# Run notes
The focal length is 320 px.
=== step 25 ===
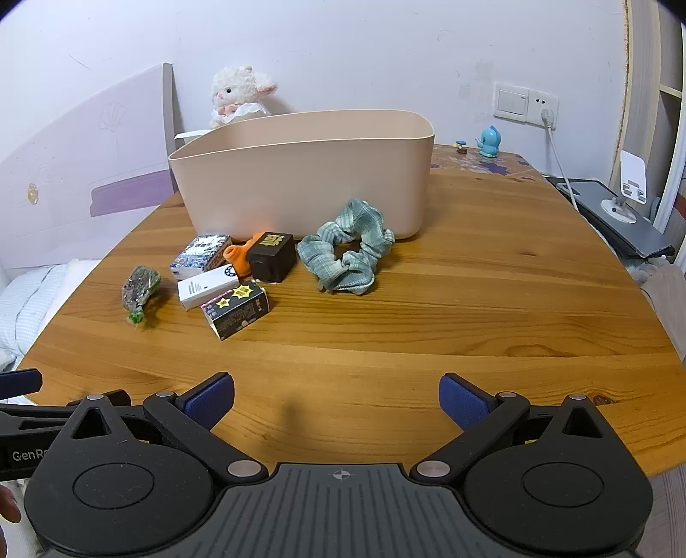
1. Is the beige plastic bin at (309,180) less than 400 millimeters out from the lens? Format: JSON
{"result": true}
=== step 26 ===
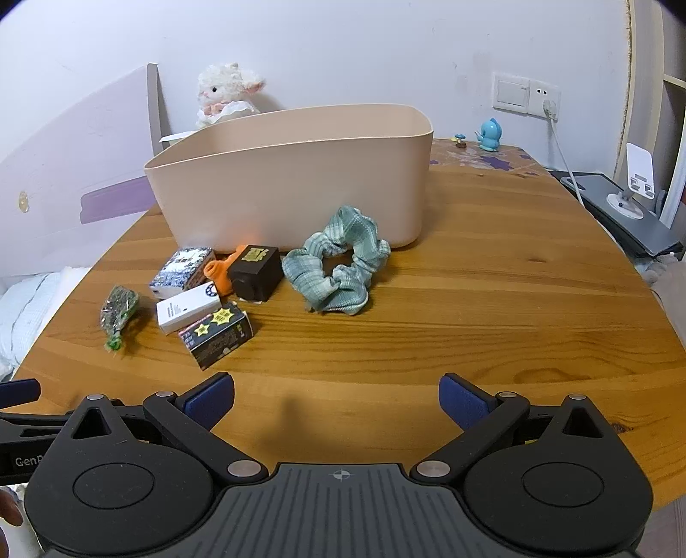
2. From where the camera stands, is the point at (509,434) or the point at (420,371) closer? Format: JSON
{"result": "point at (509,434)"}
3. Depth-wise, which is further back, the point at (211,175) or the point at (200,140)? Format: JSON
{"result": "point at (200,140)"}
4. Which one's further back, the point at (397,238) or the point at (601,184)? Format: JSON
{"result": "point at (601,184)"}
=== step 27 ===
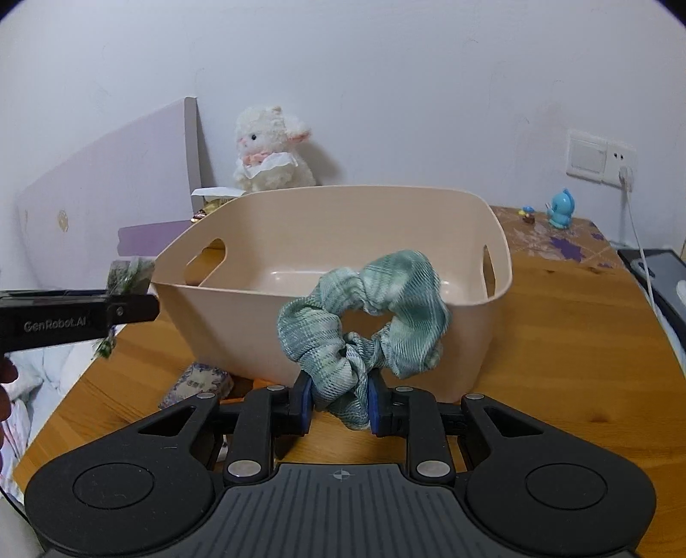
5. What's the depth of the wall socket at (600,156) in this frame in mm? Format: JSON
{"result_mm": 422}
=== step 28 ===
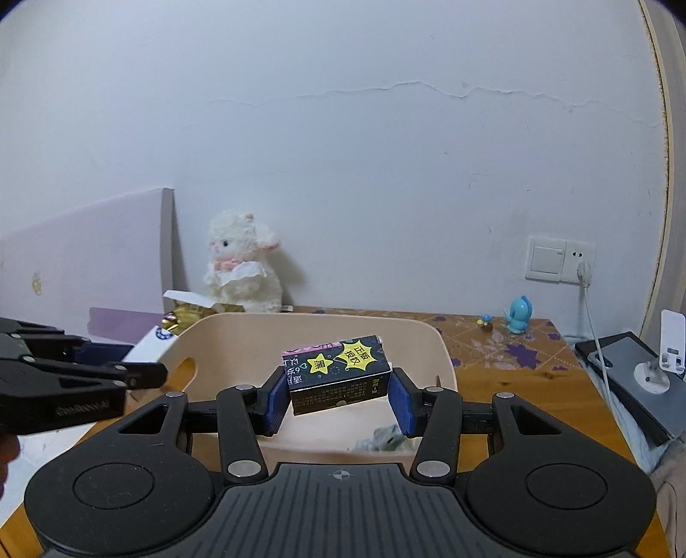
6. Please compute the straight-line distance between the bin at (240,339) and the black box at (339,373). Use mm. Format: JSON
{"result_mm": 311}
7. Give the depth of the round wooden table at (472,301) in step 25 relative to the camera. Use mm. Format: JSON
{"result_mm": 270}
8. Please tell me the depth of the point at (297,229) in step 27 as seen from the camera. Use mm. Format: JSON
{"result_mm": 393}
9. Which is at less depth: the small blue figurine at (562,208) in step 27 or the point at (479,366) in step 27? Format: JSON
{"result": "point at (479,366) in step 27"}
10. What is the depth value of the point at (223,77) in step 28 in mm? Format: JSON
{"result_mm": 531}
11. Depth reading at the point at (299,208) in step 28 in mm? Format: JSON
{"result_mm": 623}
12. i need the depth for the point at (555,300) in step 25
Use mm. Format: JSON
{"result_mm": 263}
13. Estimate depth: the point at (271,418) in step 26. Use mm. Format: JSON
{"result_mm": 193}
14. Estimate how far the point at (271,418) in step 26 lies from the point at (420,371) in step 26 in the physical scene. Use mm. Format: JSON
{"result_mm": 104}
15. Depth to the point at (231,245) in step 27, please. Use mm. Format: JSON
{"result_mm": 374}
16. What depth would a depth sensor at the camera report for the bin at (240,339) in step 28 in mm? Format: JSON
{"result_mm": 409}
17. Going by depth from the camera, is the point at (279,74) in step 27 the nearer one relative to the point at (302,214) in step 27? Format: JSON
{"result": false}
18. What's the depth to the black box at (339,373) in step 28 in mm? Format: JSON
{"result_mm": 129}
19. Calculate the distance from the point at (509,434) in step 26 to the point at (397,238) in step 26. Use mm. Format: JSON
{"result_mm": 252}
